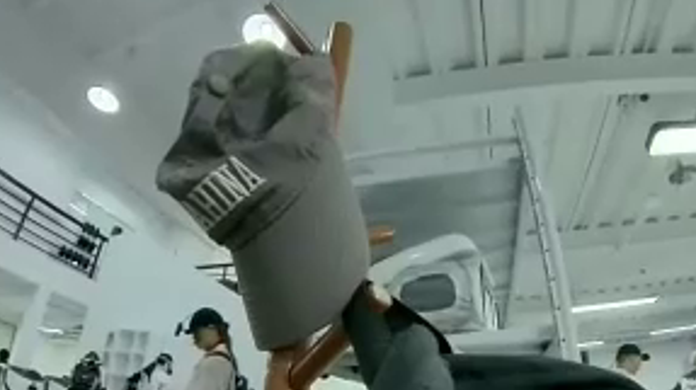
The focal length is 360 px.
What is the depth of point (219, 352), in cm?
181.5
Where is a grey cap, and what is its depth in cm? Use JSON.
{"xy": [267, 204], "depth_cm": 21.5}
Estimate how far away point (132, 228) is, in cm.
487.5
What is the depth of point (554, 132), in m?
2.17
